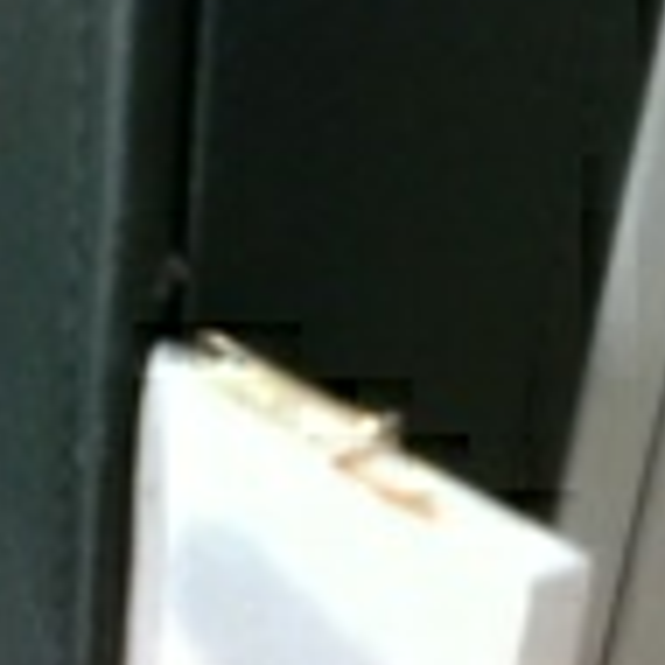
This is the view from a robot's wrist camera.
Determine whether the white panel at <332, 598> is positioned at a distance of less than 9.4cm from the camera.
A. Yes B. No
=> A. Yes
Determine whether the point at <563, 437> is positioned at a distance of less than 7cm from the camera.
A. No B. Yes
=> A. No
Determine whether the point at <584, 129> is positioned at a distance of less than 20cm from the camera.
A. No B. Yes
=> B. Yes
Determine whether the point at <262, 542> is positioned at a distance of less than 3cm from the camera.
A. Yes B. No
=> B. No
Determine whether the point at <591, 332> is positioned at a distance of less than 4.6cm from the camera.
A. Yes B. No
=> B. No
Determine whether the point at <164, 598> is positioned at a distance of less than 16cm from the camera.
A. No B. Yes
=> B. Yes
